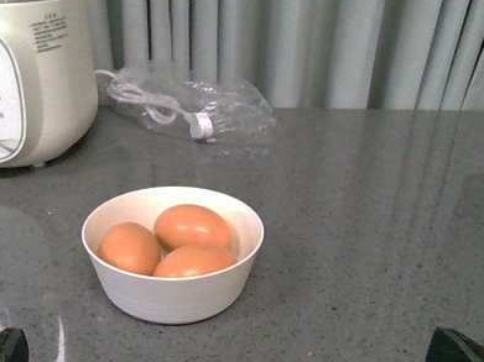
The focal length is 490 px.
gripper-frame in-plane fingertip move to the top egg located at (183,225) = left: 0.5 cm; down: 10.0 cm
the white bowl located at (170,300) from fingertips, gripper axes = left: 1.3 cm; down: 11.2 cm; forward: 15.7 cm
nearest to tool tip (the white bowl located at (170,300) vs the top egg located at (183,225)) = the white bowl
